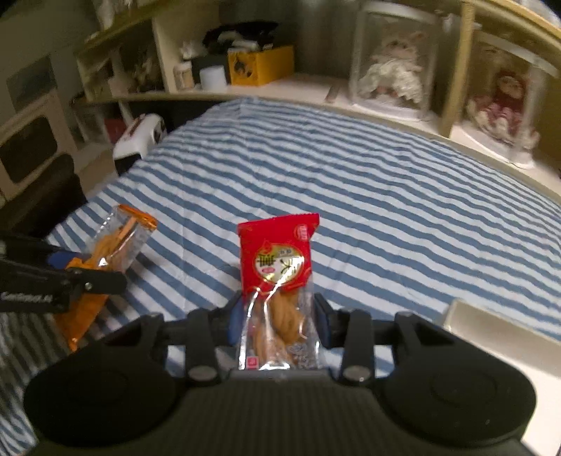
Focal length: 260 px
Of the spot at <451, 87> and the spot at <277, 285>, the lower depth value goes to the spot at <277, 285>.
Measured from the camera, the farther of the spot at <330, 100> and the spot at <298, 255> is the spot at <330, 100>.
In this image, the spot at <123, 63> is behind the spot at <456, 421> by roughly 70.5 cm.
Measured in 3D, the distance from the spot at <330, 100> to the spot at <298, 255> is 42.5 cm.
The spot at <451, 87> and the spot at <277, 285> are 41.7 cm apart.
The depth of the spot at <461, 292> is 21.3 cm.
